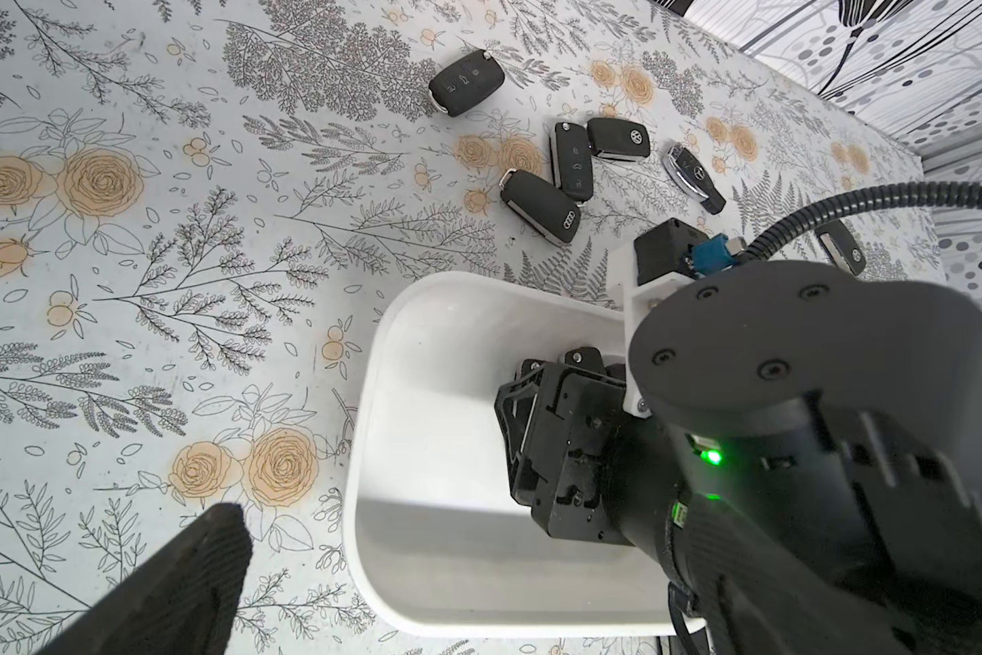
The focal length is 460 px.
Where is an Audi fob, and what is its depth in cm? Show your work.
Pixel: (571, 150)
Opposite edges: (569, 122), (574, 200)
Span in pixels = sqrt((574 - 569)**2 + (200 - 122)**2) = 78 px
Real span ~ 6.4 cm
Depth = focal length * real span / span in pixels = 460 * 6.4 / 78 = 37.7 cm
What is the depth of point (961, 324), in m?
0.094
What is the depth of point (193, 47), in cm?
30.1
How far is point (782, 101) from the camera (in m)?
0.552
